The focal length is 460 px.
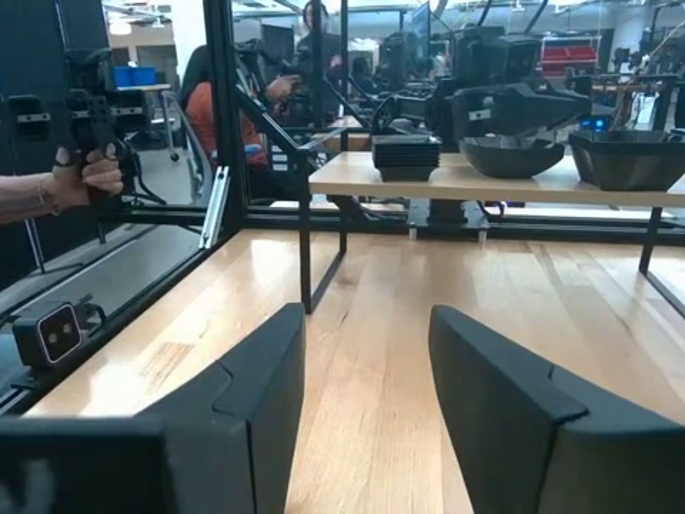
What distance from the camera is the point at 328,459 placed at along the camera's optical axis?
318mm

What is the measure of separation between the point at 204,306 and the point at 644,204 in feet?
1.478

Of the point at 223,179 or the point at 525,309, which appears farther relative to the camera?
the point at 223,179

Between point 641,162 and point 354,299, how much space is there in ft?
1.011

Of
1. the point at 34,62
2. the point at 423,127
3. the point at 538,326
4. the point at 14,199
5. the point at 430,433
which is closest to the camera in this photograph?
the point at 430,433

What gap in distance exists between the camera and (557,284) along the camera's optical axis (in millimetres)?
576

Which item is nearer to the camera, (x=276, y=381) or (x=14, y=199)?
(x=276, y=381)

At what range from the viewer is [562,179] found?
45.5cm

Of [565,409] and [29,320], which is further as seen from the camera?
[29,320]

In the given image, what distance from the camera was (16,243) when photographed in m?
2.333

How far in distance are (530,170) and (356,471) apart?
12.62 inches

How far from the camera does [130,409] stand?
36.3cm

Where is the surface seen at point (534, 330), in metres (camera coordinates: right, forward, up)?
(0.194, 0.479, -0.075)

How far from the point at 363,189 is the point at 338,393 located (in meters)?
0.190

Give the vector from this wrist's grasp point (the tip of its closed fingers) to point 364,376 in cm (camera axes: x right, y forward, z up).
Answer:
(1.3, 29.6, -8.5)

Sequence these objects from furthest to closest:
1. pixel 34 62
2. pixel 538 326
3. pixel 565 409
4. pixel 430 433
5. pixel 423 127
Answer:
1. pixel 34 62
2. pixel 423 127
3. pixel 538 326
4. pixel 430 433
5. pixel 565 409

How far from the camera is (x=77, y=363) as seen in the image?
423mm

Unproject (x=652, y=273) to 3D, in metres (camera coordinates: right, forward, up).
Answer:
(0.393, 0.603, -0.021)

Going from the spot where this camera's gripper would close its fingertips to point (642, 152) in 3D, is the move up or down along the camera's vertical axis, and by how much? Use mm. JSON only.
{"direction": "up", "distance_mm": 107}

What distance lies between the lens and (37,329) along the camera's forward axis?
381mm

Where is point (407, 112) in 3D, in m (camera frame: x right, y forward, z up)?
(0.110, 0.802, 0.248)

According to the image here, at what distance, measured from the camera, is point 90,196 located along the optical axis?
57.3 cm

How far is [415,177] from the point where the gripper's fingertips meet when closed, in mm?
370

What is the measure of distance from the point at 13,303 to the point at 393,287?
7.559 ft

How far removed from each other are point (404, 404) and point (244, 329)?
19.2 cm

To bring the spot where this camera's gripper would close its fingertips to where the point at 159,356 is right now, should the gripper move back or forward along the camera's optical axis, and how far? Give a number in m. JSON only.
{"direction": "forward", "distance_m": 0.324}

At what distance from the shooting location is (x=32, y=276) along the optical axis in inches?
96.12
